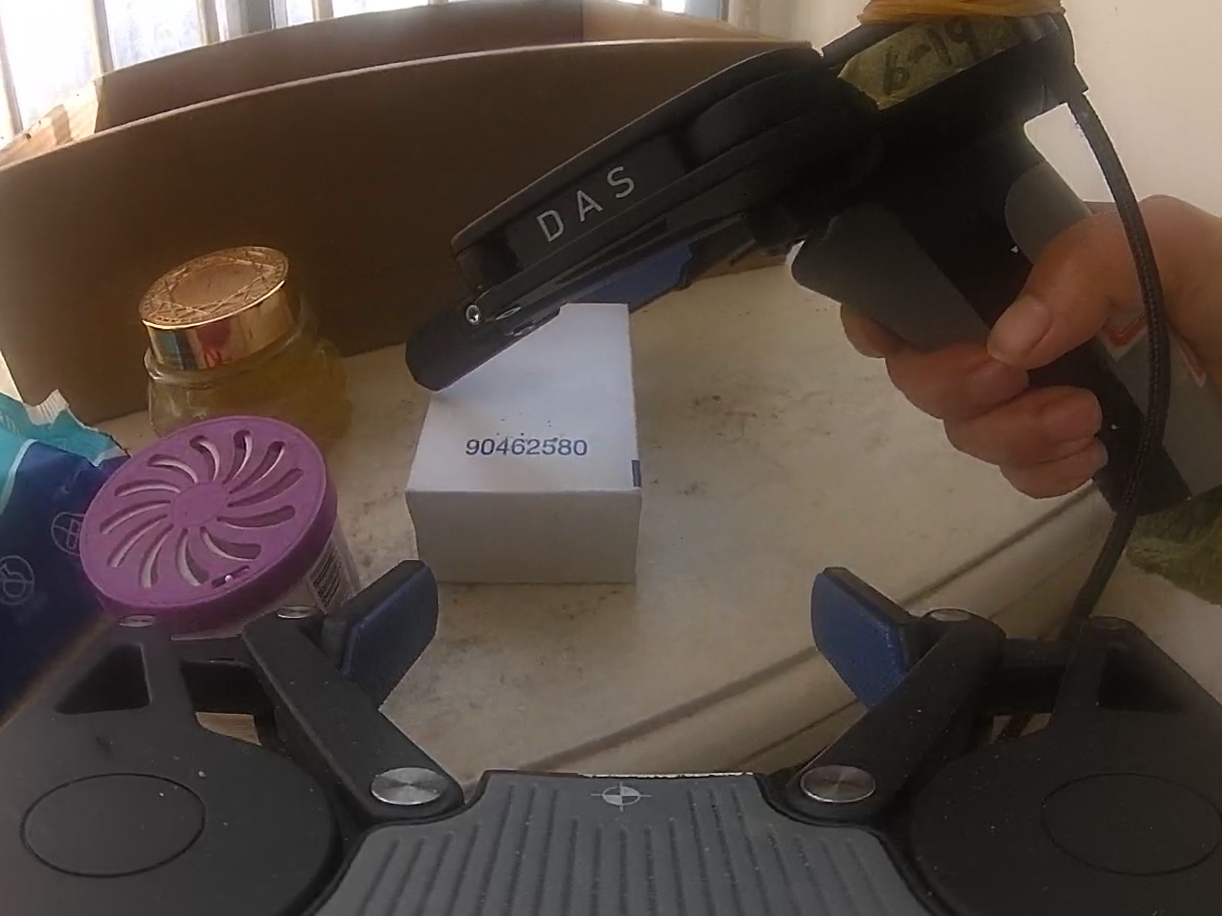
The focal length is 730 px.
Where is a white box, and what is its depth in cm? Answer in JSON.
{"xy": [531, 447], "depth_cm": 18.8}
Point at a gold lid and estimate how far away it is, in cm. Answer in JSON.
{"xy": [241, 350], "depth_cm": 19.8}
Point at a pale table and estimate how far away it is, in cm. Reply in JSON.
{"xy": [778, 428], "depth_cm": 25.9}
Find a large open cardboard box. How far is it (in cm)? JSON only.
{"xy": [352, 176], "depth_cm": 24.7}
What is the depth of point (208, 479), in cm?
15.7
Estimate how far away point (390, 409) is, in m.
0.263
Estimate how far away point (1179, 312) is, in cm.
13.4
